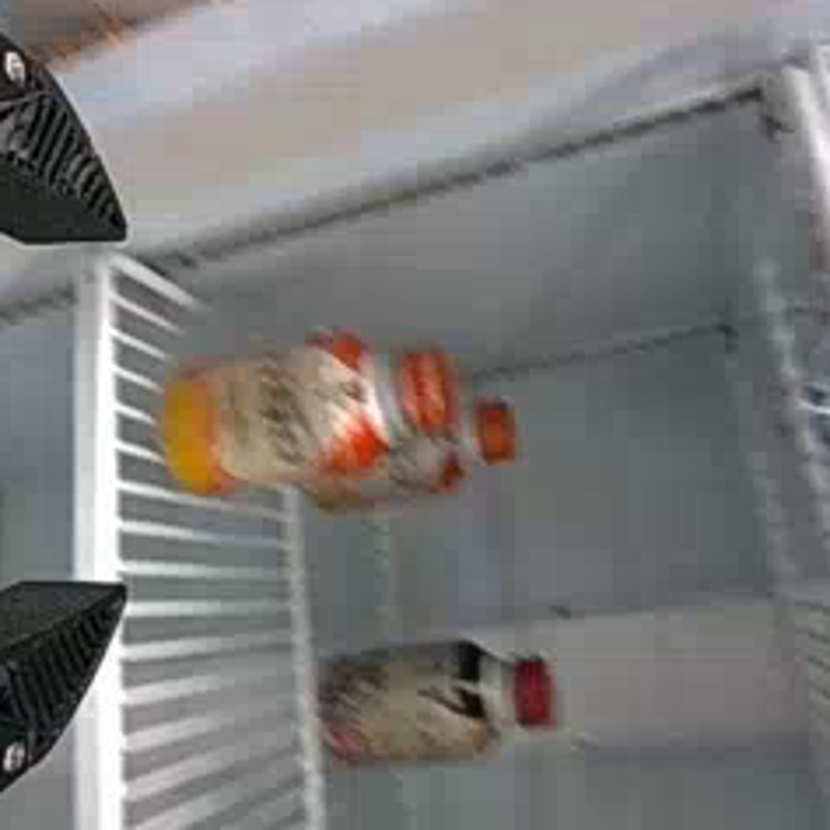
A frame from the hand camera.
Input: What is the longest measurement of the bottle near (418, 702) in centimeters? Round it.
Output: 12
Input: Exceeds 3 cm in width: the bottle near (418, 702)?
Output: Yes
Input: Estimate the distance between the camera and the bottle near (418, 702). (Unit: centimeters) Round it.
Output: 40
